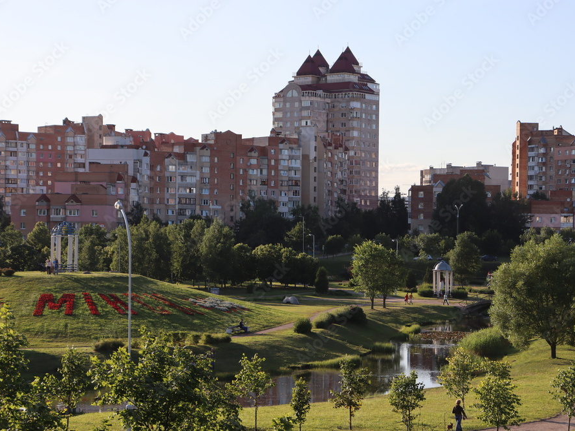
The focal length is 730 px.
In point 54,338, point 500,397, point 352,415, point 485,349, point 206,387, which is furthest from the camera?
point 485,349

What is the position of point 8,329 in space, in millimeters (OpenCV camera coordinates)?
(-7025, 2863, 18288)

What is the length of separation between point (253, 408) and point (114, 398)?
1874cm

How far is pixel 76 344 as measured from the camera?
45.9m

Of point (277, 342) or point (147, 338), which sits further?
point (277, 342)

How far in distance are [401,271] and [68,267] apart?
1292 inches

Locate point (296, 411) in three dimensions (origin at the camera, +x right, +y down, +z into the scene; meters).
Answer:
(0.34, 7.48, 27.72)

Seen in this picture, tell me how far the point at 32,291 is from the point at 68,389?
28.3 m

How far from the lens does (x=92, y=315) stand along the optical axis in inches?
1994

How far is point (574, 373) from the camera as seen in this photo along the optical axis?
28.7m

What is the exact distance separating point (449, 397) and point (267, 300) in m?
40.8

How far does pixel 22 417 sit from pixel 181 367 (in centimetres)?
374

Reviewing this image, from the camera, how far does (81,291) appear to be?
54.1m

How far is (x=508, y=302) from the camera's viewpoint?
48.8m

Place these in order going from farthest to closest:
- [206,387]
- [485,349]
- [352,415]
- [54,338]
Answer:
[485,349] → [54,338] → [352,415] → [206,387]

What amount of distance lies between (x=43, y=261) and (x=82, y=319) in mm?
29439

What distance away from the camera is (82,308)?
2018 inches

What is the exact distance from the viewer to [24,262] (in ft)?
211

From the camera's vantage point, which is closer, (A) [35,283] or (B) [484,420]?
(B) [484,420]

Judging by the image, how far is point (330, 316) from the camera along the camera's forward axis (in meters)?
59.6

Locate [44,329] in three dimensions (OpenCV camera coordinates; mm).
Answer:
(-15825, 7451, 47347)

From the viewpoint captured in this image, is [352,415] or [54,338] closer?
[352,415]

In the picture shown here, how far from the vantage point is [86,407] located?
35.3 metres
